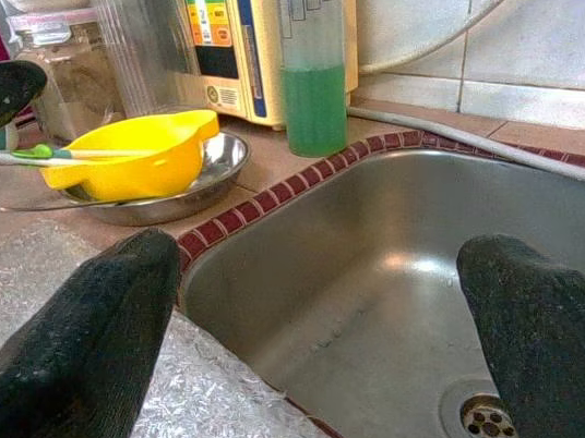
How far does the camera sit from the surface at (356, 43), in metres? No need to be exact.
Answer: about 0.52 metres
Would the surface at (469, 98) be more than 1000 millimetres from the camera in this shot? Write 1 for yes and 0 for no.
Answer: 0
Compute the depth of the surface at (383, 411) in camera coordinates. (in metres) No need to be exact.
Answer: about 0.37 metres
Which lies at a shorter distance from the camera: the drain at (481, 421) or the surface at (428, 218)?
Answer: the drain at (481, 421)
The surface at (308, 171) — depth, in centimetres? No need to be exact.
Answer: about 40 centimetres
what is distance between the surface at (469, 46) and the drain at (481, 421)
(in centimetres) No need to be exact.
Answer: about 36 centimetres
